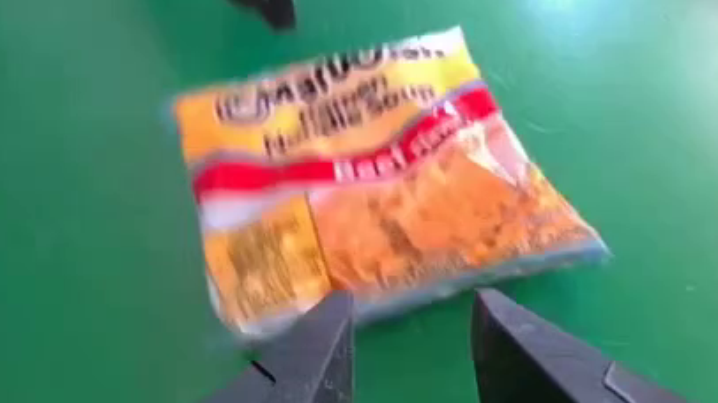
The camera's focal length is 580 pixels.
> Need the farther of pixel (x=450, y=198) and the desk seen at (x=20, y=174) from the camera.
The desk seen at (x=20, y=174).
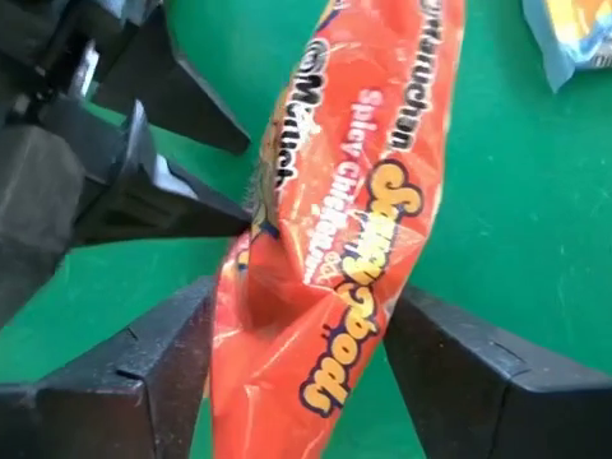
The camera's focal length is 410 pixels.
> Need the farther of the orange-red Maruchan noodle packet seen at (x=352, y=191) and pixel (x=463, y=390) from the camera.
The orange-red Maruchan noodle packet seen at (x=352, y=191).
